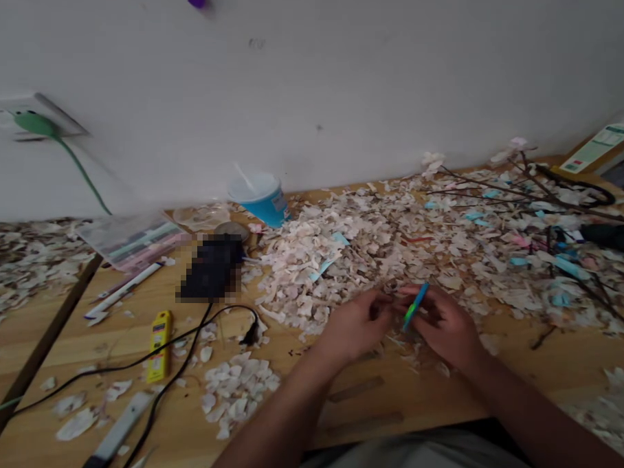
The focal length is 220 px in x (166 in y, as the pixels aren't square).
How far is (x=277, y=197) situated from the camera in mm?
403

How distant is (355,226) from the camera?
1.262 ft

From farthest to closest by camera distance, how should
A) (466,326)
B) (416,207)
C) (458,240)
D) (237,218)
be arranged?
(237,218) > (416,207) > (458,240) > (466,326)

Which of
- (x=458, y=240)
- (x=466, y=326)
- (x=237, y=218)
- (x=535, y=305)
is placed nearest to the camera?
(x=466, y=326)

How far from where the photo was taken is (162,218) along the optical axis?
546mm

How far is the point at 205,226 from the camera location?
0.527 metres

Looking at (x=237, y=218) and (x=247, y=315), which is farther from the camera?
(x=237, y=218)

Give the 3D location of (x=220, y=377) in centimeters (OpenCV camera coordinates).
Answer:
(-13.2, 27.8, 33.7)

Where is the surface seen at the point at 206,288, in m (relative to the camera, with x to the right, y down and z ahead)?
(-0.184, 0.128, 0.409)

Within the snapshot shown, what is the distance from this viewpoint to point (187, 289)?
16.34 inches

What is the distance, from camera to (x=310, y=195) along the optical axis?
56.3 cm

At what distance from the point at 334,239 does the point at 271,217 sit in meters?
0.148

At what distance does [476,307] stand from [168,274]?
58.1 centimetres

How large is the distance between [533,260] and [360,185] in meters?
0.406

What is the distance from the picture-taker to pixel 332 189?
0.568 meters

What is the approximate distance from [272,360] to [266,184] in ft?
1.216

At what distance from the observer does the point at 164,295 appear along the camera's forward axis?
17.82 inches

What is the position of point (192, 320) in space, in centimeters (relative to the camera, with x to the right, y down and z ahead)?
(-20.6, 20.1, 40.8)

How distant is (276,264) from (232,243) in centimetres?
12.1

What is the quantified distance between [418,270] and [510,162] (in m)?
0.428

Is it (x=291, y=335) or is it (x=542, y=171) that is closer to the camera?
(x=291, y=335)

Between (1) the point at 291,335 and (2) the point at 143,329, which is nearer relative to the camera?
(1) the point at 291,335

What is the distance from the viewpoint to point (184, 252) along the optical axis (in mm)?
487
